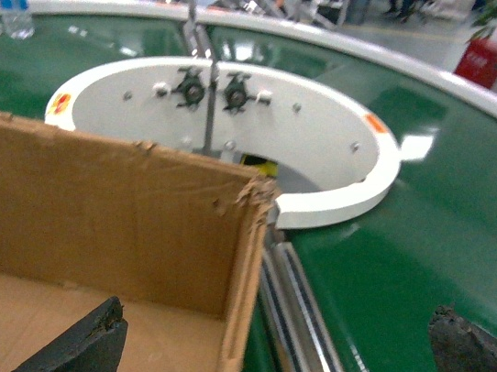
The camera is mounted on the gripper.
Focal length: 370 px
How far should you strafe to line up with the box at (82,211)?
Left 5.9 inches.
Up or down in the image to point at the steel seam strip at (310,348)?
Down.
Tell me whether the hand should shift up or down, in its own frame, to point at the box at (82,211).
Down.
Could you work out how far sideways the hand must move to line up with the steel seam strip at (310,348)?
Right 2.4 inches.
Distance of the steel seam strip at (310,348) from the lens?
About 15.6 inches.
